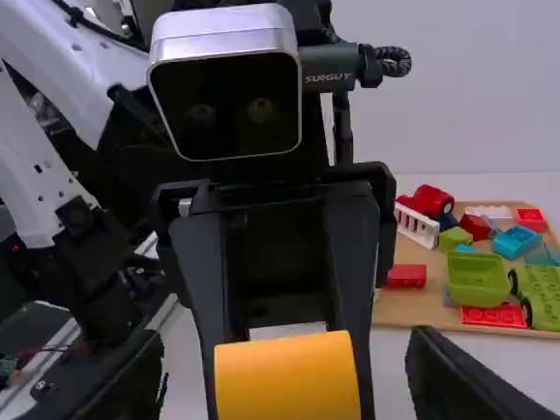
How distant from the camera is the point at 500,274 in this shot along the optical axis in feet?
1.424

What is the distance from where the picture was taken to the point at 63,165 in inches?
13.97

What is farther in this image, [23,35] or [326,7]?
[23,35]

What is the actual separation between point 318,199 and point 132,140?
150 mm

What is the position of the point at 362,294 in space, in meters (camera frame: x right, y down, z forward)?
(0.025, 0.026, 0.116)

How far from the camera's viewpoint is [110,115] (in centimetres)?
23.5

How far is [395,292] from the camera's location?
0.487 metres

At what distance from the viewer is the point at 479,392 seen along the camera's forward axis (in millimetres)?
61

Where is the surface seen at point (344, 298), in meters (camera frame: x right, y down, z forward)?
(0.020, 0.027, 0.116)

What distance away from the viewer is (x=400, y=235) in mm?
587

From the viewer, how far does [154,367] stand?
89 millimetres

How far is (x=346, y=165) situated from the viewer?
15.9 centimetres

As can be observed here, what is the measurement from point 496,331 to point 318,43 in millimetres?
415

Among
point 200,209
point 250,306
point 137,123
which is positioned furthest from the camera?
point 137,123

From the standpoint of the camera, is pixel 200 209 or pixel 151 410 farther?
pixel 200 209

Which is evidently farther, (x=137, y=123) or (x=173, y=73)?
(x=137, y=123)

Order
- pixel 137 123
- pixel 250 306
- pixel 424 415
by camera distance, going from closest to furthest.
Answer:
pixel 424 415 < pixel 250 306 < pixel 137 123

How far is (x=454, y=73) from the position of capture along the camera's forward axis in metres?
0.647

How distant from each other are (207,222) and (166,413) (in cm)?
35.6

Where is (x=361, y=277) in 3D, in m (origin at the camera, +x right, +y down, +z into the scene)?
(0.026, 0.021, 0.120)

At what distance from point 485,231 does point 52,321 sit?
0.607 meters

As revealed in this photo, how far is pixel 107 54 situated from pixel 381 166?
196 mm

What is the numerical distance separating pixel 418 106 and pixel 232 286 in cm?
66.3
